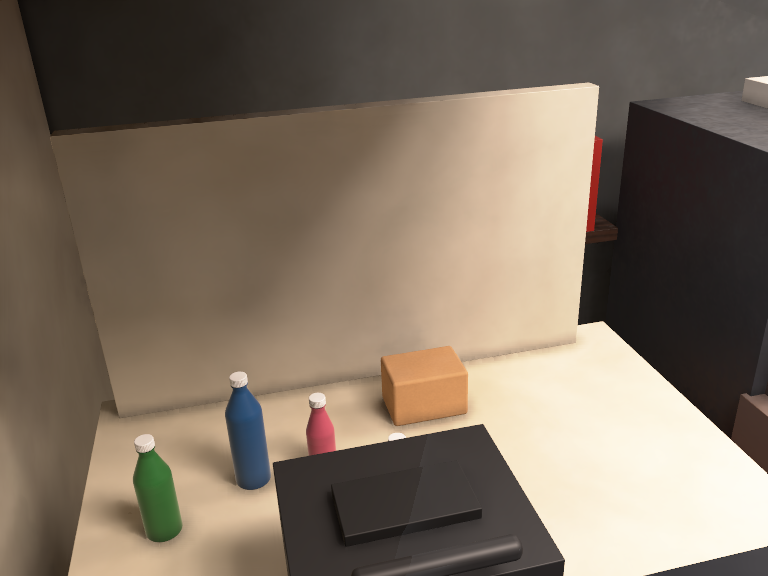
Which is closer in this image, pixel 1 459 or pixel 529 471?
pixel 529 471

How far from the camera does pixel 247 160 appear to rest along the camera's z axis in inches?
61.00

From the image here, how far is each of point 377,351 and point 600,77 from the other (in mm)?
1754

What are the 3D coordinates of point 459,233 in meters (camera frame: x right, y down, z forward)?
(0.183, -0.132, 1.745)

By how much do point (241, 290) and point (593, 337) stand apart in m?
0.975

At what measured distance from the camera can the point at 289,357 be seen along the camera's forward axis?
1.780 m

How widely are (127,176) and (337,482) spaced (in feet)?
2.652

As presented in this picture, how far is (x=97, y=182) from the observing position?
149.6 centimetres

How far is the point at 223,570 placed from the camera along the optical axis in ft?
4.298

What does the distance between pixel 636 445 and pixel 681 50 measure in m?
2.039

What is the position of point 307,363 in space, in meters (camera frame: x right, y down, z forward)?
(-0.191, 0.189, 1.799)

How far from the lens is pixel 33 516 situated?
5.878ft

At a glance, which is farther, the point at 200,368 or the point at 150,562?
the point at 200,368

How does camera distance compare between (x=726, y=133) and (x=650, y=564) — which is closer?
(x=650, y=564)

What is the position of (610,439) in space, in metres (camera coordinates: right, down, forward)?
(0.503, 0.336, 1.599)

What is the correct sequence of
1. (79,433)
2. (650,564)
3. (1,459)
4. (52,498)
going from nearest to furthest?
(650,564) → (1,459) → (52,498) → (79,433)

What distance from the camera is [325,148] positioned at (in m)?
1.578

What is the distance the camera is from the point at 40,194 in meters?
2.294

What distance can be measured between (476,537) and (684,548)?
1.768 feet

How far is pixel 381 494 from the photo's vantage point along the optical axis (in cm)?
105.6

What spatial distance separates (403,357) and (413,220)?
326 mm

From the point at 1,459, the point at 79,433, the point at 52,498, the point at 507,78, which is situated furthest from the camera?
the point at 507,78

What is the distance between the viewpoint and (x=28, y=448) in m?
1.827
